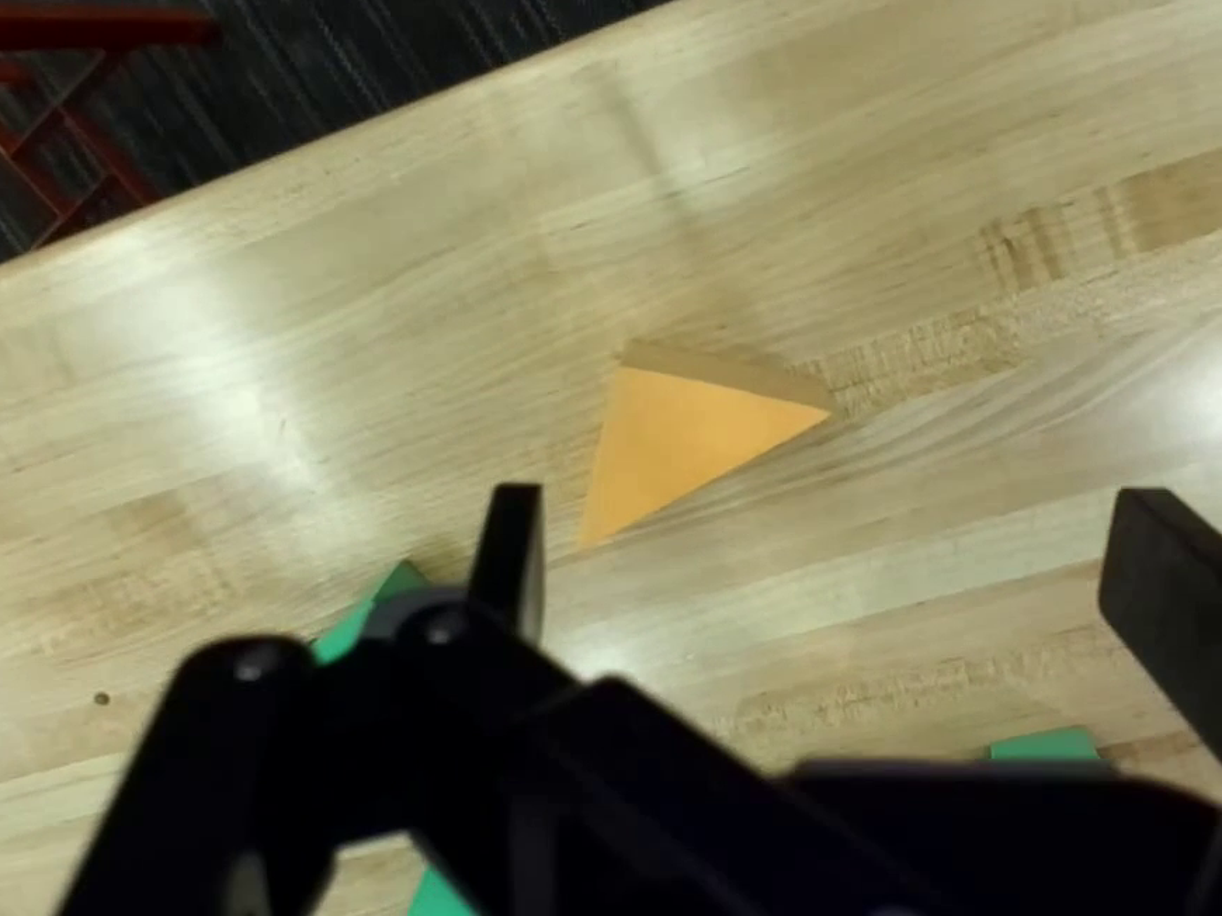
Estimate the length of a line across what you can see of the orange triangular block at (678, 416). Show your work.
Real size: about 5.8 cm
Opposite edges: (638, 341), (713, 481)
Size in pixels = sqrt((713 - 638)^2 + (481 - 341)^2) = 159 px
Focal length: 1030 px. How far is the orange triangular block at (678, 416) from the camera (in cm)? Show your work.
Depth = focal length * real size / size in pixels = 1030 * 5.8 / 159 = 37.6 cm
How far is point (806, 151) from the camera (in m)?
0.353
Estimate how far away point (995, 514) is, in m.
0.383
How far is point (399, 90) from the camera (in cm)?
129.3
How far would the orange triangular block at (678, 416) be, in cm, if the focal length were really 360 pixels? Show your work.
Depth = focal length * real size / size in pixels = 360 * 5.8 / 159 = 13.1 cm
